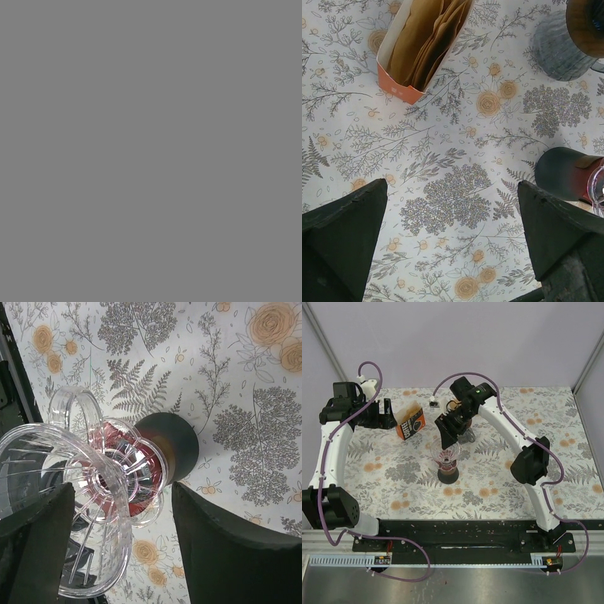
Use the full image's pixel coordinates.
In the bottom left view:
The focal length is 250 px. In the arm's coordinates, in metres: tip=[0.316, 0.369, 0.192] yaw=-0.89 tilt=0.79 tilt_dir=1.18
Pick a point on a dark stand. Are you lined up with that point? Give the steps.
Dark stand: pixel (171, 445)
Going straight down, the gripper lands at: (153, 467)
Offset right in the picture ≈ -0.001 m
Offset up in the picture ≈ 0.010 m
Picture right, in the arm's axes = (cos(yaw), sin(yaw)) = (cos(-0.89), sin(-0.89)) = (0.629, -0.777)
Picture up, in the arm's axes = (-sin(yaw), cos(yaw)) = (0.777, 0.629)
Move = offset right × picture right + offset up × picture up = -0.001 × (0.629, -0.777) + 0.010 × (0.777, 0.629) = (0.007, 0.007) m
Goal = tip + move = (0.316, 0.369) + (0.007, 0.007) = (0.323, 0.376) m
Distance to move = √(0.007² + 0.007²) = 0.010 m
Lined up (within 0.02 m)? 0.010 < 0.02, so yes
